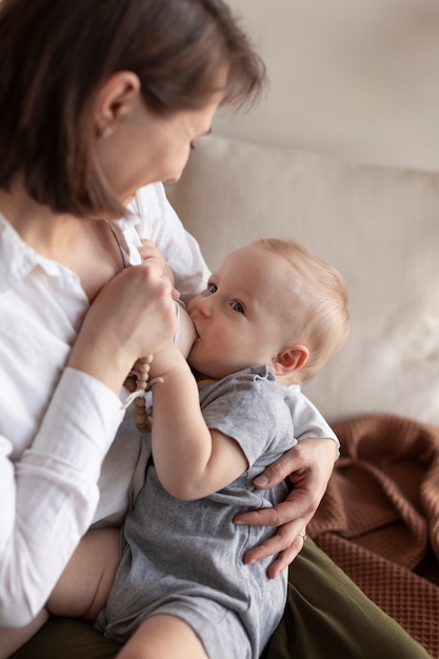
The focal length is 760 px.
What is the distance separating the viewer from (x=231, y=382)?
1.15 metres

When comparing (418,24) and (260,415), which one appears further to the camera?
(418,24)

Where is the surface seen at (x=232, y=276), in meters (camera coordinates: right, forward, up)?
(0.02, 1.27, 0.09)

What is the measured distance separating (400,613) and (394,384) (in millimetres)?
585

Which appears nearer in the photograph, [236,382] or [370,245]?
[236,382]

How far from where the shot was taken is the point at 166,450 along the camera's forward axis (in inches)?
39.6

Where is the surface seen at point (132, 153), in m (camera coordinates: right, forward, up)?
(-0.10, 0.88, 0.20)

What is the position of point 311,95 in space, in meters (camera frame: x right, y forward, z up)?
(0.23, 1.94, 0.60)

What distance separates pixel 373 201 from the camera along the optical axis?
1.90 meters

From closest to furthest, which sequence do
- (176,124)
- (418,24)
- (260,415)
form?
(176,124) < (260,415) < (418,24)

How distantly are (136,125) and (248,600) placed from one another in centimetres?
65

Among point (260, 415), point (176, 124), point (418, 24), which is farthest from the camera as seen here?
point (418, 24)

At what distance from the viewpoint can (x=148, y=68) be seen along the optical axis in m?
0.85

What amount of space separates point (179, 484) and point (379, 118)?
134cm

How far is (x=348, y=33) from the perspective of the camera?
181 centimetres

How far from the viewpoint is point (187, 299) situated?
1.35 meters

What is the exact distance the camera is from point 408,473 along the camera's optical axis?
71.6 inches

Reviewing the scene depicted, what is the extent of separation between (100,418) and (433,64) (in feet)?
4.55

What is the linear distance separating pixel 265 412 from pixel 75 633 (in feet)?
1.33

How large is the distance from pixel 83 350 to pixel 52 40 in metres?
0.36

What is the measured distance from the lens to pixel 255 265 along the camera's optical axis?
4.14 ft

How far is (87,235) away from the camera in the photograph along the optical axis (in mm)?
1048

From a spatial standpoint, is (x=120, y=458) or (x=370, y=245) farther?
(x=370, y=245)
